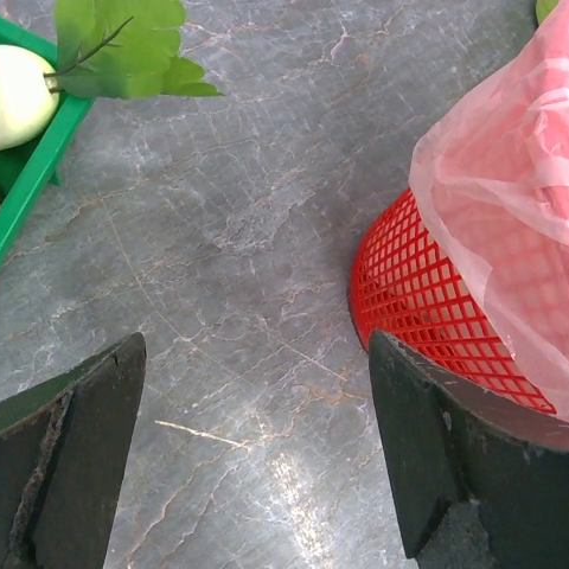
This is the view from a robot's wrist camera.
Input: To move the white vegetable at column 26, row 106 to the centre of the picture, should it be slid left or right?
Output: right
Input: Left or right: which direction should I push the white vegetable at column 26, row 106 to widen its gap from the photo's centre line?
Output: left
